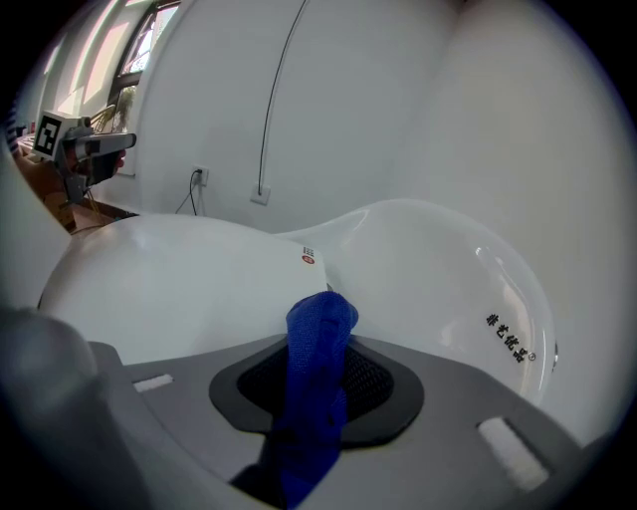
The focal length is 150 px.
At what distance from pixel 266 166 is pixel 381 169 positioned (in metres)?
0.60

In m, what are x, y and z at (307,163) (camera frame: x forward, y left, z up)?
(0.668, 0.058, 0.445)

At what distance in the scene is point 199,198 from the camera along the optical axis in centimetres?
67.9

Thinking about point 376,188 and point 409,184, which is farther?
point 376,188

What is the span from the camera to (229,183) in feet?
2.19

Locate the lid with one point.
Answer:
(168, 279)

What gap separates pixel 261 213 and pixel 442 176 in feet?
2.91

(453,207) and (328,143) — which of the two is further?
(328,143)

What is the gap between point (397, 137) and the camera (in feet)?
2.05

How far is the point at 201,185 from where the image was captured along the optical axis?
25.45 inches

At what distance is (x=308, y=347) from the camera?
0.245 ft

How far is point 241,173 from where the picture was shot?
25.68 inches

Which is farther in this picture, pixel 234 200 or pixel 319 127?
pixel 234 200

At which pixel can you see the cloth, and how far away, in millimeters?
(319, 339), 78 millimeters

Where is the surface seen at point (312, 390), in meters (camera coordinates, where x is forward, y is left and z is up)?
(0.072, 0.004, -0.081)

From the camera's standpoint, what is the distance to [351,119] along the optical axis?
56.8cm

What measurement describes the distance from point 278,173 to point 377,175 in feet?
1.71

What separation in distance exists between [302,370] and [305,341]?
16 millimetres

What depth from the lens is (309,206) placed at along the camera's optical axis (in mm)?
784
